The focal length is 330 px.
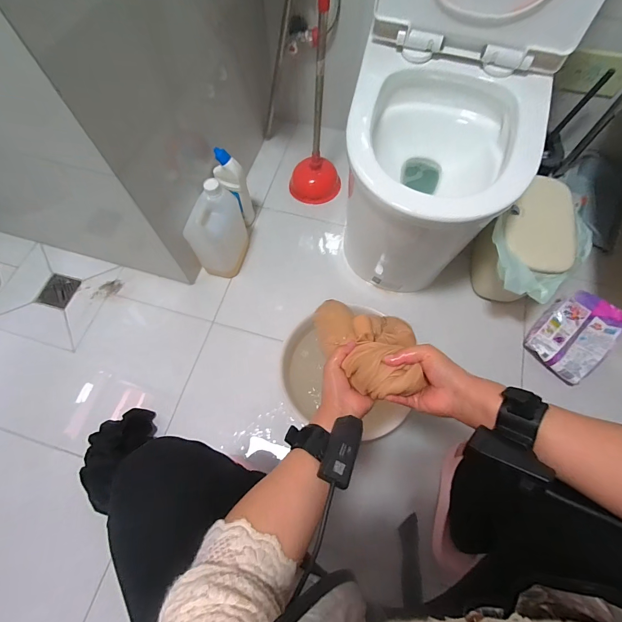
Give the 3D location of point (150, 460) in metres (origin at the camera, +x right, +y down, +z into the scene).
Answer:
(-0.327, 0.306, 0.658)

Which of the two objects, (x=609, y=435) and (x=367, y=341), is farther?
(x=367, y=341)

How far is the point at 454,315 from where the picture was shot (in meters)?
0.894

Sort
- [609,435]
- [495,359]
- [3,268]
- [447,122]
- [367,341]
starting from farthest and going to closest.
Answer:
[3,268] → [495,359] → [447,122] → [367,341] → [609,435]

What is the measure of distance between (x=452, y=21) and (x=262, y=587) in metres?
0.907

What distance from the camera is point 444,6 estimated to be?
623mm

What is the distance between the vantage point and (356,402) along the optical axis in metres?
0.434

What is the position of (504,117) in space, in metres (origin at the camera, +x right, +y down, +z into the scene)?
(0.399, -0.399, 0.700)

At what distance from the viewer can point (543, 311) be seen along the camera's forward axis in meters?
0.879

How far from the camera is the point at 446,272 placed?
3.215 ft

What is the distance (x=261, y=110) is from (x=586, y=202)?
105.1 cm

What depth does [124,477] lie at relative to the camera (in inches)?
24.65

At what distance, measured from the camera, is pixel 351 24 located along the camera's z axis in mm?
876

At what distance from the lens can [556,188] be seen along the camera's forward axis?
0.752 meters

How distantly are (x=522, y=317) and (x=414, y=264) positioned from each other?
380 mm

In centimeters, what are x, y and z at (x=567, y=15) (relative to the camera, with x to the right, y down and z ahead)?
(43.8, -50.6, 58.7)

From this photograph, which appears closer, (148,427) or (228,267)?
(148,427)

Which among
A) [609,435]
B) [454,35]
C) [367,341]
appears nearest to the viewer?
[609,435]

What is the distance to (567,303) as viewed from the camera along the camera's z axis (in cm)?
83.2

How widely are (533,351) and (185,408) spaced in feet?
2.865

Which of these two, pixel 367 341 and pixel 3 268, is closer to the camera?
pixel 367 341

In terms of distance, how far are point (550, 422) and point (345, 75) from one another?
3.371ft

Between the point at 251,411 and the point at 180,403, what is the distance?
0.589ft
